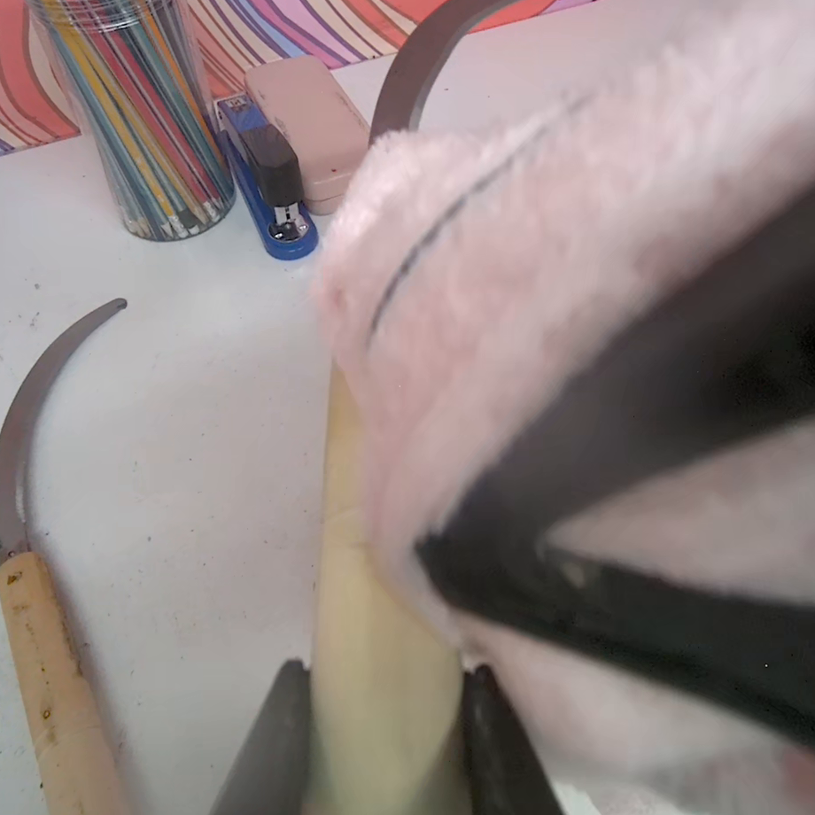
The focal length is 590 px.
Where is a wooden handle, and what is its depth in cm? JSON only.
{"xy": [68, 738], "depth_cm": 22.3}
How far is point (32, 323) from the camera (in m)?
0.378
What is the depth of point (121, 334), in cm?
37.1
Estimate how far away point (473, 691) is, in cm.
7.8
